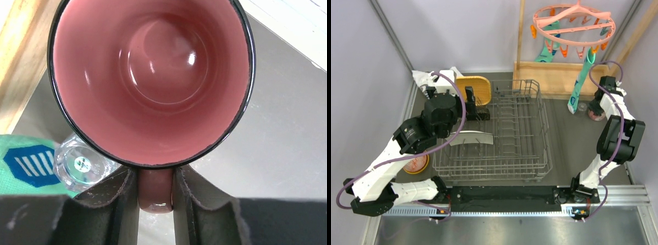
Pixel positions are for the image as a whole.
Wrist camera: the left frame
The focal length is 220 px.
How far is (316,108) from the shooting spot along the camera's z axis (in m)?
0.197

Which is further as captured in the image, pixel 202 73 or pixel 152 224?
pixel 152 224

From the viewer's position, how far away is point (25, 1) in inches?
5.78

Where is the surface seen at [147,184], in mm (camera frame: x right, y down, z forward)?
(-8, 33, 112)

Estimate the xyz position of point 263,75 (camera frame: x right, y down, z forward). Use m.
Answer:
(0.089, -0.042, 0.193)

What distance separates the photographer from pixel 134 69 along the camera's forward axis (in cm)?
12.9

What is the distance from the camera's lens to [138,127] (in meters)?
0.116

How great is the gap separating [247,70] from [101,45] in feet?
0.238

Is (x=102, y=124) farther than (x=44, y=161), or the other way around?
(x=44, y=161)

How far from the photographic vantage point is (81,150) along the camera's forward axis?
15.7cm

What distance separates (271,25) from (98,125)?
0.168 m

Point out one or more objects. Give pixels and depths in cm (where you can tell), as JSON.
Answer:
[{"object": "pink cup", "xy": [152, 74], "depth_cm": 13.0}, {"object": "small clear glass", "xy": [83, 166]}]

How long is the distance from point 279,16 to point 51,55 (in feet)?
0.593

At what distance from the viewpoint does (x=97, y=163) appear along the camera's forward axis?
0.162 meters

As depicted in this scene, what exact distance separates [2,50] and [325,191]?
1.047ft

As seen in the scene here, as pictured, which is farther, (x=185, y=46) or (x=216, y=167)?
(x=216, y=167)

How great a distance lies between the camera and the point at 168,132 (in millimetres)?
114

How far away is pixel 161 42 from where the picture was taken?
0.413ft
